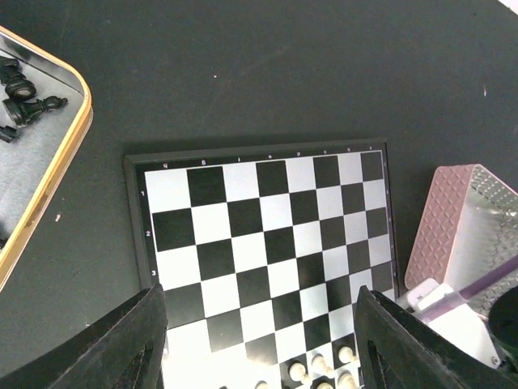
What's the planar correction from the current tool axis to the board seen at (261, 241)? You'd move 0.2 centimeters to the left and 9.1 centimeters down.
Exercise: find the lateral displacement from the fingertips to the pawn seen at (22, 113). About 16.3 centimeters to the left.
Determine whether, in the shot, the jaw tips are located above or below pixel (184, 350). In the shot, the jaw tips are above pixel (184, 350).
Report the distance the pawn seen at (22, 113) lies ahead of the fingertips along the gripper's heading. Still 14.0 centimeters.
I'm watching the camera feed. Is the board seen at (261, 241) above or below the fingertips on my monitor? The board seen at (261, 241) appears above the fingertips in the photo.
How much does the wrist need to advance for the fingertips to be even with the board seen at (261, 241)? 17.3 centimeters more.
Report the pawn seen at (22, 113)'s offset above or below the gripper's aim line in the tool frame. In the end effector's frame, the vertical correction needed to align with the pawn seen at (22, 113) is 3.1 centimeters up.
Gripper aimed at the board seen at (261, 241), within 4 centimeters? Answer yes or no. no
